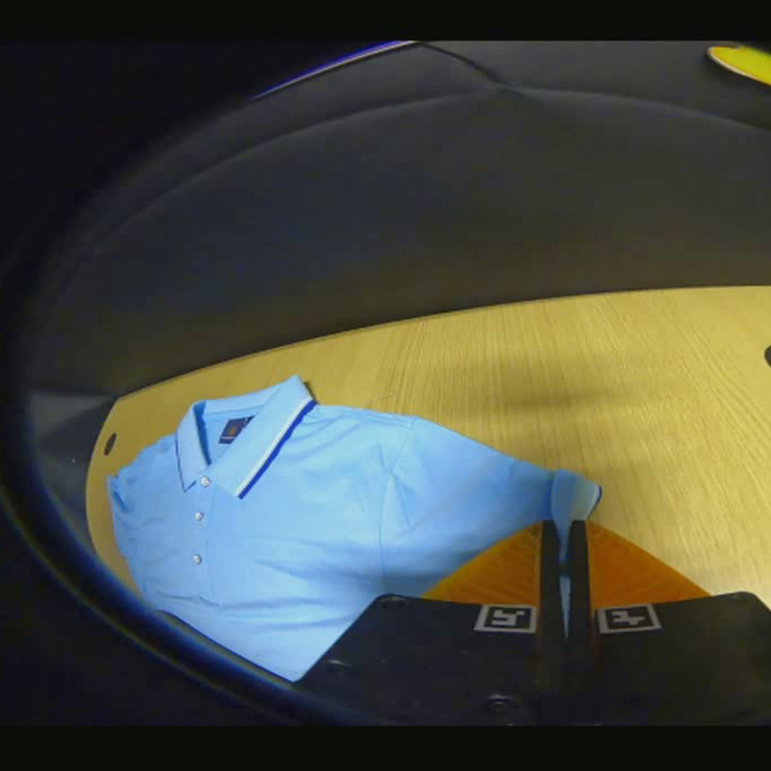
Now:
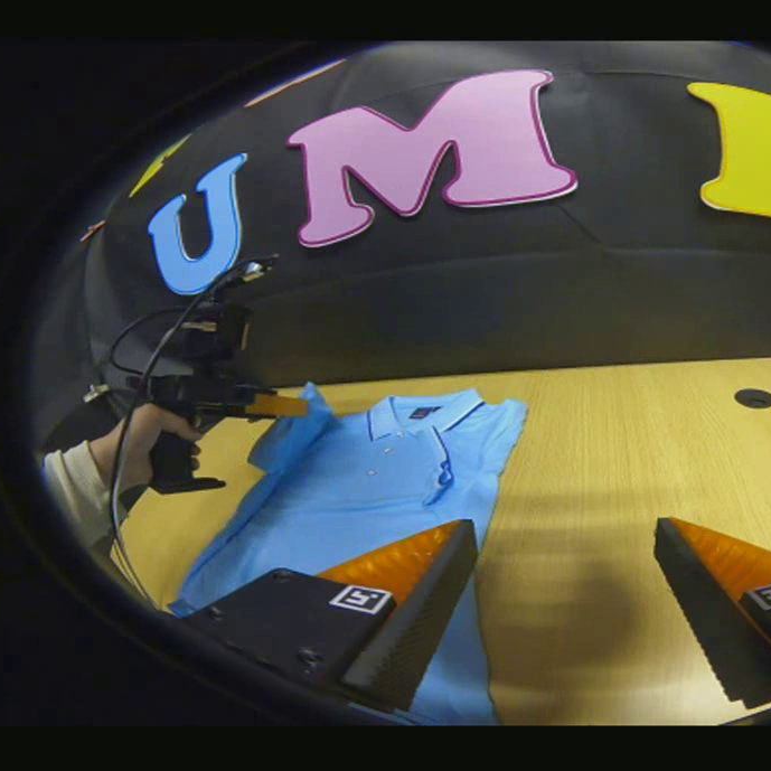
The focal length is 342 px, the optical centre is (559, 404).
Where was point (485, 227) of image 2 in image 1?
out of view
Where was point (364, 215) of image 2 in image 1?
out of view
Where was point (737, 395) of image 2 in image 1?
[769, 355]
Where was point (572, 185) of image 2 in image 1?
out of view
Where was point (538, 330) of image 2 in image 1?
[420, 249]
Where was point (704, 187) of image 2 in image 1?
out of view
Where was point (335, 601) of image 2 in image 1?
on the gripper
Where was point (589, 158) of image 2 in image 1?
out of view
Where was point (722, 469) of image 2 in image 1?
out of view
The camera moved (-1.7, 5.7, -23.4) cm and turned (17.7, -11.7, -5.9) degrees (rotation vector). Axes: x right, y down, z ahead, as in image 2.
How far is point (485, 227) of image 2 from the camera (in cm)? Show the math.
Same point in image 1: out of view, so can't triangulate
Depth by eye ≈ 36.4 cm
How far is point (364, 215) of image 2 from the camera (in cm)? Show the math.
Same point in image 1: out of view, so can't triangulate
Depth by eye ≈ 32.5 cm
